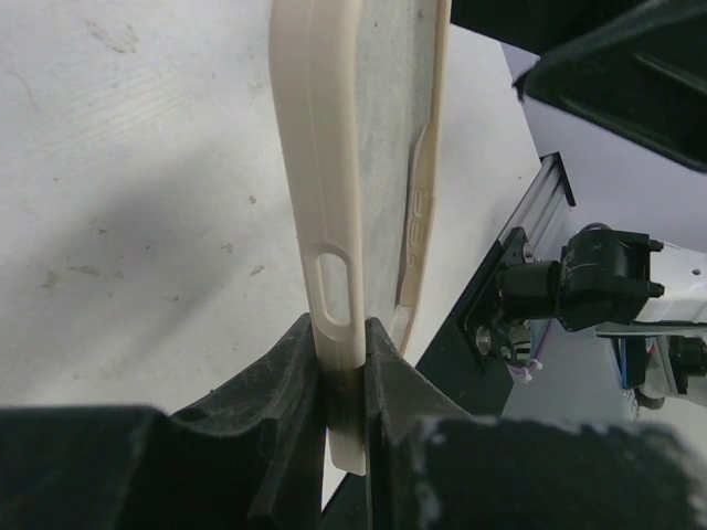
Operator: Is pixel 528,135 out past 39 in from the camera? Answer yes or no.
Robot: No
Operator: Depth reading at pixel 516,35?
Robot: 9.5 in
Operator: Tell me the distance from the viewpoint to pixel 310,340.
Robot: 4.6 in
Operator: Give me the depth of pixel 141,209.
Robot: 9.8 in
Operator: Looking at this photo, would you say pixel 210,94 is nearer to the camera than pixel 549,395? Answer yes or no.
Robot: Yes
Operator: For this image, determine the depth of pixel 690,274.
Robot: 16.1 in
